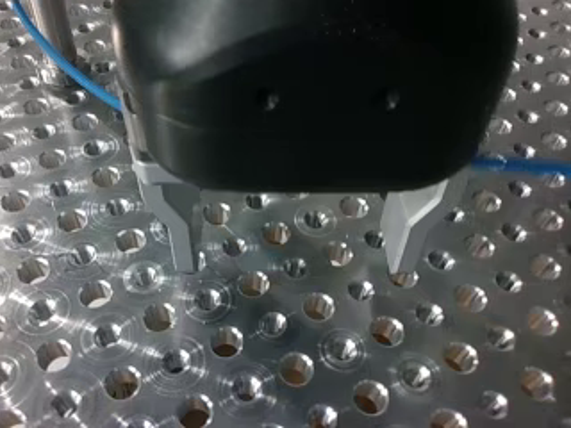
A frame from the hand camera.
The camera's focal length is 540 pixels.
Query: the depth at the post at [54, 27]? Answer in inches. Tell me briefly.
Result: About 7.4 inches.
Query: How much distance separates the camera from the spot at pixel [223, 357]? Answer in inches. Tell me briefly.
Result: Roughly 5.6 inches from the viewpoint.
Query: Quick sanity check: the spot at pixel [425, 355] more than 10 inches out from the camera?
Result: no
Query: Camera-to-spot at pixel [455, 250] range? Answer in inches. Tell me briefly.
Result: Maybe 6.8 inches.
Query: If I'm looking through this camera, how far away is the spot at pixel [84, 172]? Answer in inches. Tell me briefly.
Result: Approximately 7.0 inches.
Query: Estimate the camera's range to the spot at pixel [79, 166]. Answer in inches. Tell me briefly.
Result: Close to 7.1 inches.
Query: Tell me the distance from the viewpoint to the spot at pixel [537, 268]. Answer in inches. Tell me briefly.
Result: It's about 6.7 inches away.
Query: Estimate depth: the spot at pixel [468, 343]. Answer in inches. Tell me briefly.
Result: Estimated at 6.0 inches.
